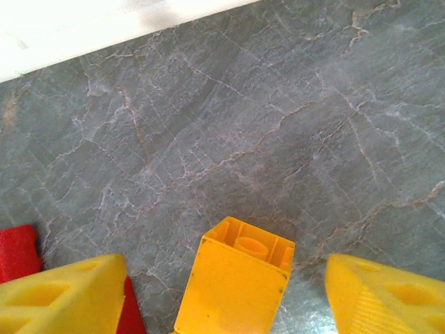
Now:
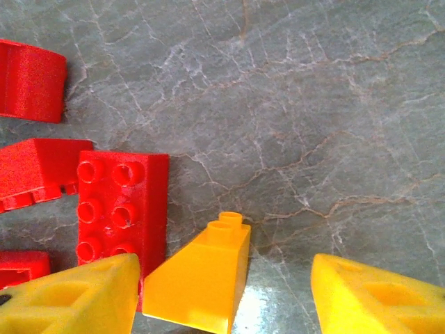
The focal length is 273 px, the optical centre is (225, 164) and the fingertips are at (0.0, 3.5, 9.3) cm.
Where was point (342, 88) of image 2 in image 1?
[235, 183]
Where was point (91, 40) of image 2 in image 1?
[45, 202]
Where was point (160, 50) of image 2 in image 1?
[95, 194]
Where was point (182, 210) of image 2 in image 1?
[154, 319]
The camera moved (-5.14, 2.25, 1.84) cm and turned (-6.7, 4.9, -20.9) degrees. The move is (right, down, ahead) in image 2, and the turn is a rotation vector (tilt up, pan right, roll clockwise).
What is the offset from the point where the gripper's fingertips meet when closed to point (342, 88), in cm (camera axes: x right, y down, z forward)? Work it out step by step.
Same point in image 1: (235, 183)
Lens distortion: small
Corrected for the turn = (235, 183) rotated by (6.7, -4.9, 20.9) degrees = (210, 150)
Shift in x = 210 - 342 = -132 px
Pixels from centre = 210 - 225 = -15 px
Depth = (focal length * move right - pixels from centre * move ahead) / shift = (273 * (-5.14) - (-15) * 1.84) / (-132) = (-1403.22 - (-27.6)) / (-132) = -1375.62 / (-132) = 10.4 cm
Right of the camera = (x - centre x) * depth / focal length = (342 - 225) * 10.4 / 273 = 4.5 cm
Down from the camera = (y - centre y) * depth / focal length = (88 - 164) * 10.4 / 273 = -2.9 cm
From the fingertips = (right, down, depth) - fingertips = (4.5, -2.9, 10.4) - (0.0, 3.5, 9.3) = (4.5, -6.4, 1.1) cm
Would the fingertips close on that exact spot? no
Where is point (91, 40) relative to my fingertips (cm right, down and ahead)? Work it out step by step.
Same point in image 1: (45, 202)
Lens distortion: small
Corrected for the turn = (45, 202) rotated by (6.7, -4.9, 20.9) degrees = (13, 96)
Shift in x = 13 - 91 = -78 px
Pixels from centre = 13 - 225 = -212 px
Depth = (focal length * move right - pixels from centre * move ahead) / shift = (273 * (-5.14) - (-212) * 1.84) / (-78) = (-1403.22 - (-390.08)) / (-78) = -1013.14 / (-78) = 13.0 cm
Right of the camera = (x - centre x) * depth / focal length = (91 - 225) * 13.0 / 273 = -6.4 cm
Down from the camera = (y - centre y) * depth / focal length = (40 - 164) * 13.0 / 273 = -5.9 cm
From the fingertips = (right, down, depth) - fingertips = (-6.4, -5.9, 13.0) - (0.0, 3.5, 9.3) = (-6.4, -9.4, 3.7) cm
Would the fingertips close on that exact spot? no
